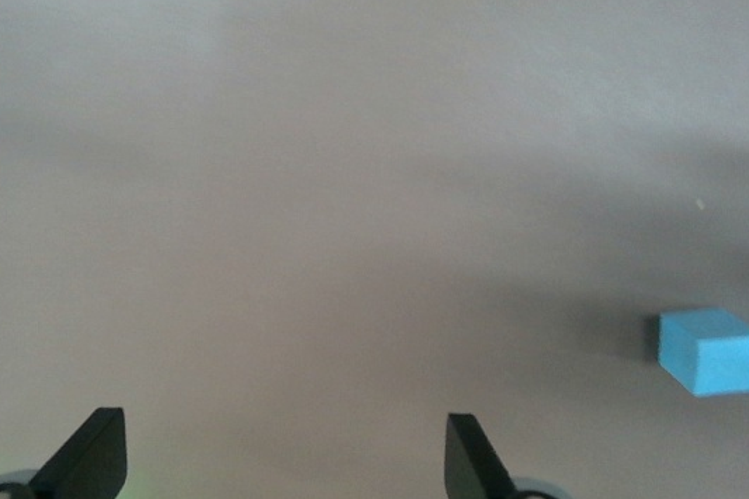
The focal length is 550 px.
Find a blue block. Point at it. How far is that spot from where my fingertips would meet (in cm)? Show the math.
Where the fingertips would meet: pixel (286, 444), depth ≈ 16.4 cm
Blue block: pixel (708, 350), depth ≈ 49.4 cm
Forward = object depth − fingertip depth = 49.4 − 16.4 = 33.0 cm
Right of the fingertips ≈ 36.6 cm
Down from the fingertips ≈ 4.1 cm
Total distance = √(forward² + right² + down²) = √(33.0² + 36.6² + 4.1²) = 49.5 cm
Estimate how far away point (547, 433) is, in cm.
59.7
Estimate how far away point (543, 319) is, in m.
0.56
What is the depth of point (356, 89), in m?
0.50
